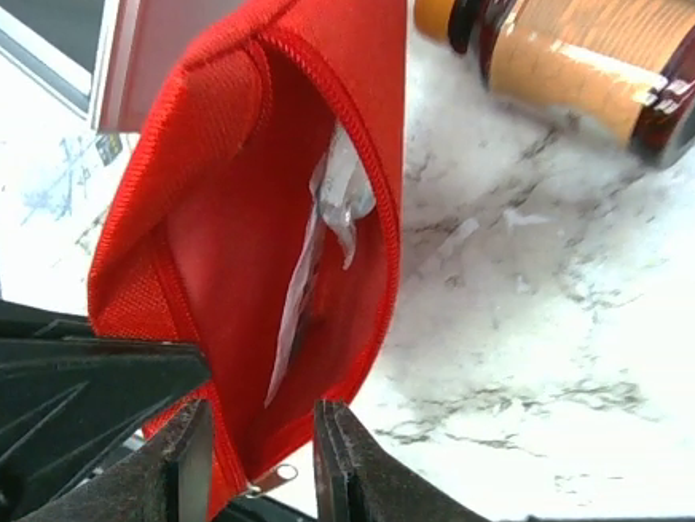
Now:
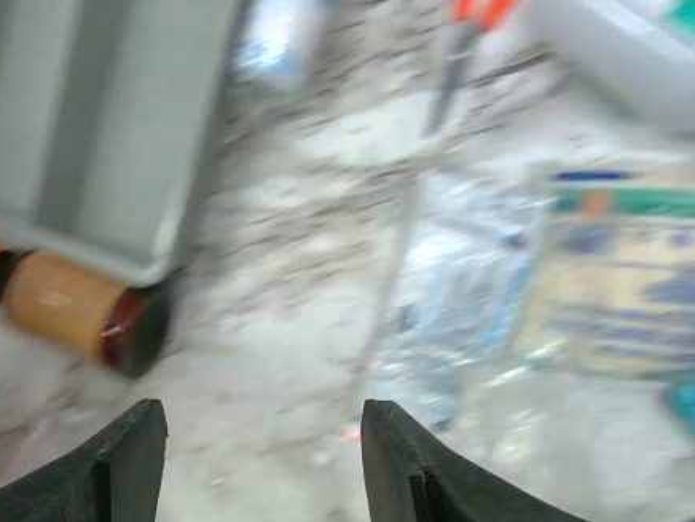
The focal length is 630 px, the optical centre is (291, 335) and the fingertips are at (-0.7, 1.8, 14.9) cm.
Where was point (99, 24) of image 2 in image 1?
out of view
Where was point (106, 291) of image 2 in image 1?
[667, 18]
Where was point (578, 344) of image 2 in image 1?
out of view
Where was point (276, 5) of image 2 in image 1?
out of view
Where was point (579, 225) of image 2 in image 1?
out of view
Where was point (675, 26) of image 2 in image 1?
out of view
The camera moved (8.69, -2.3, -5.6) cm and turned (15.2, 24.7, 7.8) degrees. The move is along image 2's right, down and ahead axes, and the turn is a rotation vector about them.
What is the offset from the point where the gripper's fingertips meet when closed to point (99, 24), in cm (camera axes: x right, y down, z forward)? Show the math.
Match in image 1: out of view, so can't triangulate
Depth by eye ≈ 27.9 cm
Right of the camera ≈ -8.6 cm
Down from the camera ≈ -13.9 cm
From the fingertips = (right, down, depth) − fingertips = (-8.6, -13.9, 27.9) − (-0.7, 1.8, 14.9) = (-7.9, -15.7, 13.0) cm
Would the fingertips close on that exact spot? no
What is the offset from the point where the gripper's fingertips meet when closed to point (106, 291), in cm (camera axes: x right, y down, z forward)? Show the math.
Match in image 1: (667, 18)
Lens distortion: small
Without the rotation = (667, 18) rotated by (-15.2, -24.7, -7.8) degrees = (316, 212)
Parallax in x = 316 − 106 = 210 px
Pixels from centre = 316 − 291 = 25 px
Depth = (focal length × move right − pixels from centre × move ahead) ÷ parallax = (630 × 8.69 − 25 × (-5.6)) ÷ 210 = (5474.7 − (-140)) ÷ 210 = 5614.7 ÷ 210 = 26.7 cm
Right of the camera = (x − centre x) × depth ÷ focal length = (106 − 291) × 26.7 ÷ 630 = -7.8 cm
Down from the camera = (y − centre y) × depth ÷ focal length = (291 − 335) × 26.7 ÷ 630 = -1.9 cm
From the fingertips = (right, down, depth) − fingertips = (-7.8, -1.9, 26.7) − (-0.7, 1.8, 14.9) = (-7.1, -3.7, 11.8) cm
Would the fingertips close on that exact spot? no
